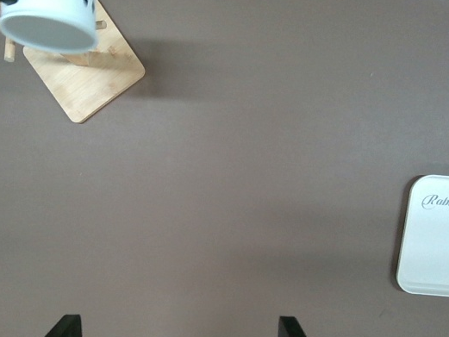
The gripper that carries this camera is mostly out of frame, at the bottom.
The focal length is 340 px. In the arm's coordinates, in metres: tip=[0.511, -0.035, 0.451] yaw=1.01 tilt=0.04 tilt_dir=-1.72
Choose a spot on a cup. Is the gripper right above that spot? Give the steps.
Cup: pixel (57, 25)
Going straight down, the gripper lands at: (204, 216)
Gap right in the image ~ -0.138 m
Gap up in the image ~ 0.231 m
Image right, in the arm's axes = (cos(yaw), sin(yaw)) = (cos(1.01), sin(1.01)) = (0.532, 0.847)
Image up, in the arm's axes = (-sin(yaw), cos(yaw)) = (-0.847, 0.532)
Move = gap right * image right + gap up * image up = -0.138 * (0.532, 0.847) + 0.231 * (-0.847, 0.532) = (-0.269, 0.006) m
Target = tip + move = (0.511, -0.035) + (-0.269, 0.006) = (0.242, -0.029) m
Length of the move = sqrt((-0.269)**2 + 0.006**2) = 0.269 m
Lined up (within 0.02 m)? 0.269 >= 0.02, so no
